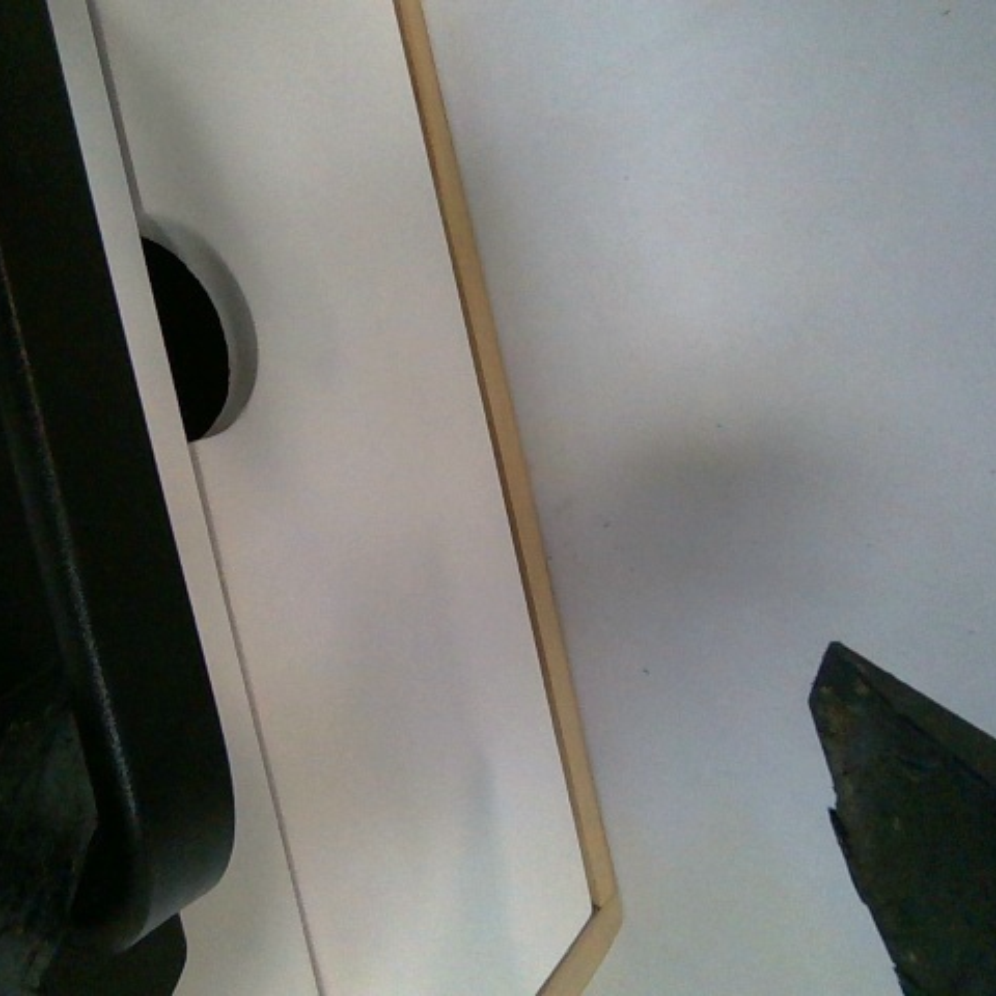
The left/right displacement of the long black bar handle near 57,416 relative to the tool tip is 4.1 cm left.
To aim directly at the long black bar handle near 57,416, the end effector must shift, in its own camera frame, up.
The long black bar handle near 57,416 sits 7.8 cm from the camera.
